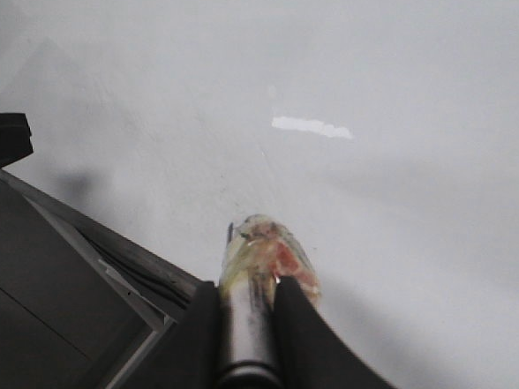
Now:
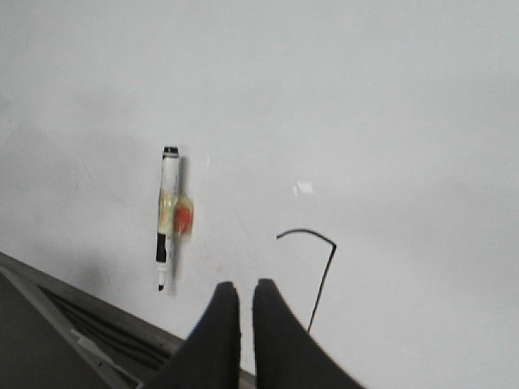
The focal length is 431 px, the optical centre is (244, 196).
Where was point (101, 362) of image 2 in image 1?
[129, 292]
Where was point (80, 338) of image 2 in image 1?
[107, 268]
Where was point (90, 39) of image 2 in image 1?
out of view
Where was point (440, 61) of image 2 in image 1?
out of view
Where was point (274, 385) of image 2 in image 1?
on the gripper
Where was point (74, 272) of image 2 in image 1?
[86, 200]
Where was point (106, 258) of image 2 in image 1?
[117, 187]
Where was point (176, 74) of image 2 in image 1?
out of view
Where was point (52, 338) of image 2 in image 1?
[81, 266]
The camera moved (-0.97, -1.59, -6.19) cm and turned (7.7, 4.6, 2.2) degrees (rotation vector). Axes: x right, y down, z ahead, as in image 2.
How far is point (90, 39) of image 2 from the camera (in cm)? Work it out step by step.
Match in image 1: out of view, so can't triangulate
Depth ~ 50.7 cm
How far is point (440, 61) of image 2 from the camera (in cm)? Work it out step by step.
Match in image 1: out of view, so can't triangulate
Depth ~ 27.3 cm
